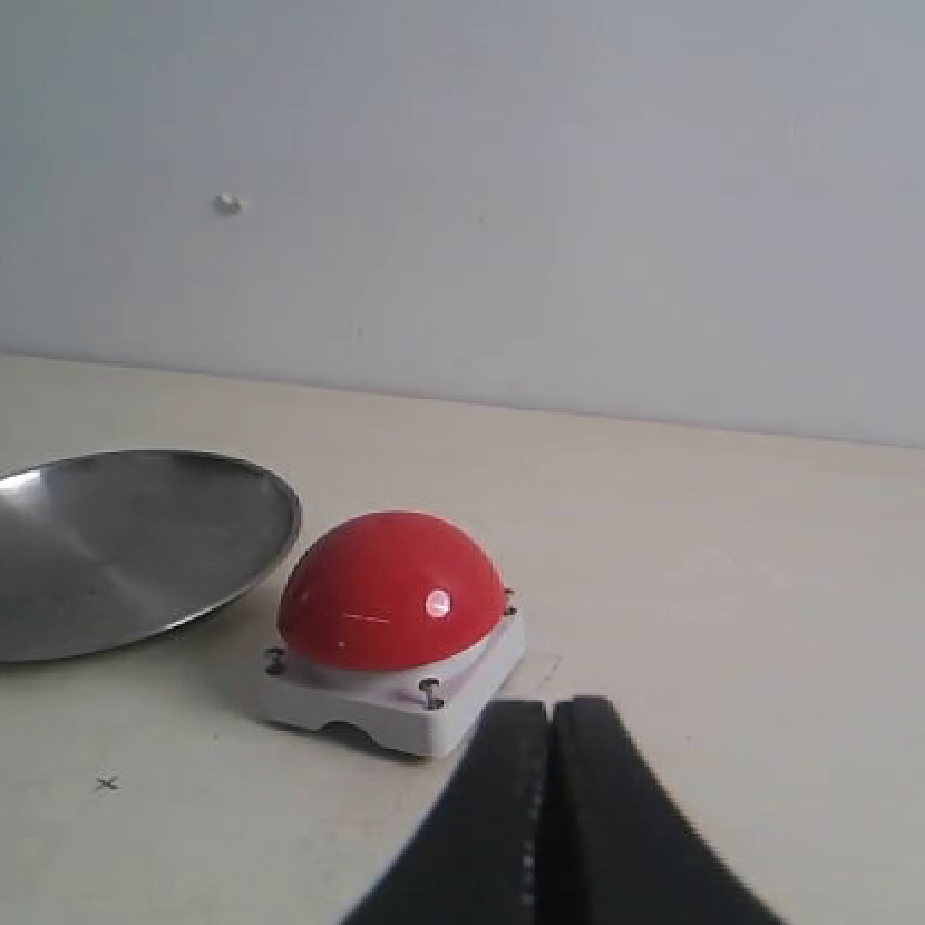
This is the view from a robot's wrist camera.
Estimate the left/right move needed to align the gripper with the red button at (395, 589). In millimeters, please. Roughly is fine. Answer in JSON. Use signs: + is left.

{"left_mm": 51}

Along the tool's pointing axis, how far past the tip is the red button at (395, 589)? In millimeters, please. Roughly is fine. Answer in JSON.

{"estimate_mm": 268}

